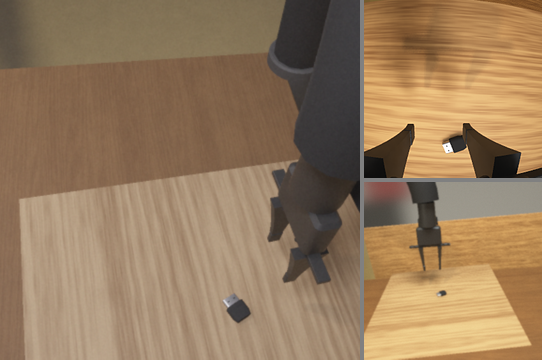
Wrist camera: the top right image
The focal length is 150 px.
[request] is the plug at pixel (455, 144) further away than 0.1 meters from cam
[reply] Yes.
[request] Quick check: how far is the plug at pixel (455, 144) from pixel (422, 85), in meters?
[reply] I get 0.090 meters.
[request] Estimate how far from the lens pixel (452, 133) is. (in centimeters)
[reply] Roughly 20.6 centimeters.
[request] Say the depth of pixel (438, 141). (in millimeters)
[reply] Depth: 207 millimeters.
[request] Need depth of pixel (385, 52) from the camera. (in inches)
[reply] I'd say 7.4 inches.
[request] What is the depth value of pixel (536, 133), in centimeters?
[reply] 21.4 centimeters or so.
